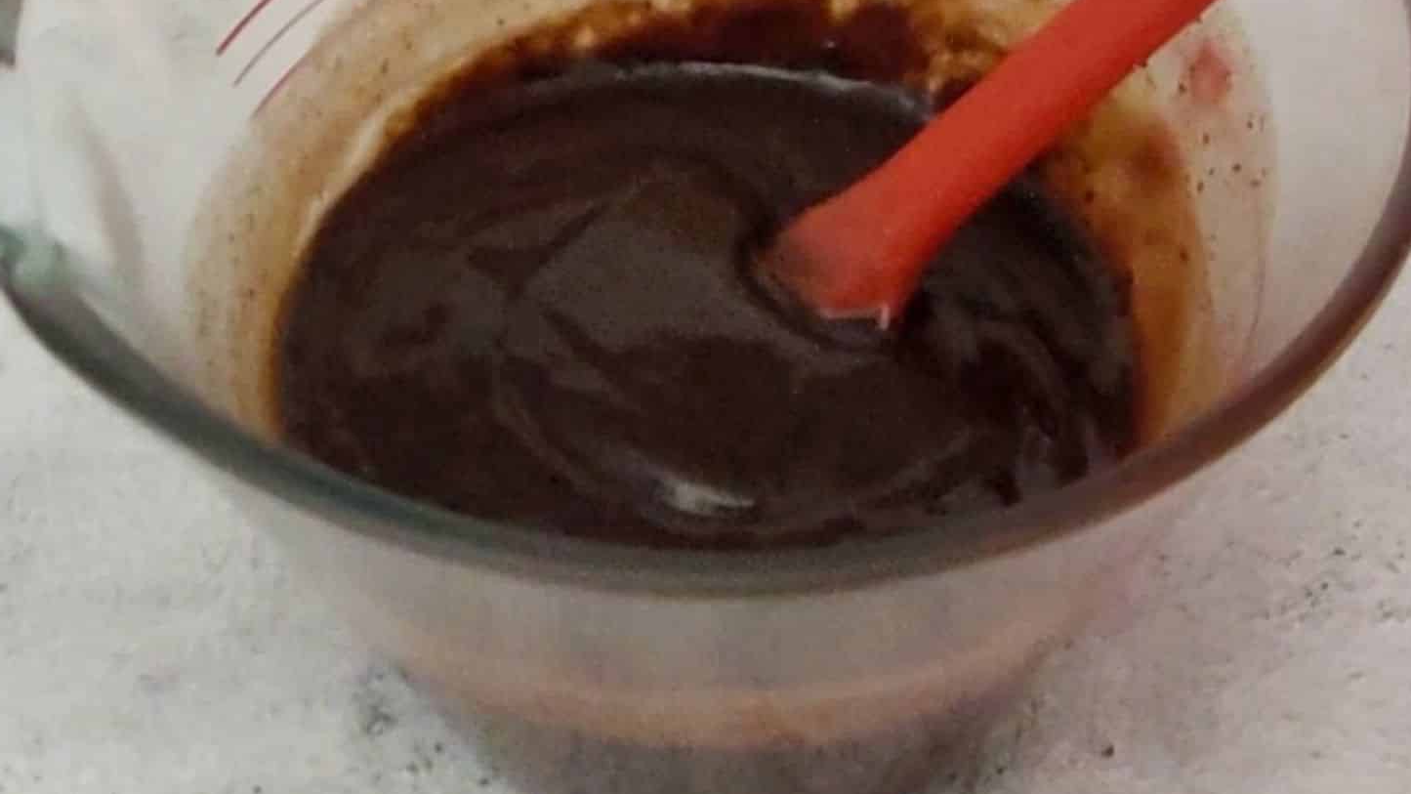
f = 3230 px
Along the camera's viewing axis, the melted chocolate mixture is 44.4 cm out.
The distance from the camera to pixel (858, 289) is 43.9 cm.
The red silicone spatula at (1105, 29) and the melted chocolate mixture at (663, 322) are 7.7 cm apart.
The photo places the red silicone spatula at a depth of 40.4 cm.
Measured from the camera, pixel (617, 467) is 42.5 cm away.
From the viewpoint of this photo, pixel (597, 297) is 44.8 cm away.
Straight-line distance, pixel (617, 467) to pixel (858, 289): 4.3 cm.
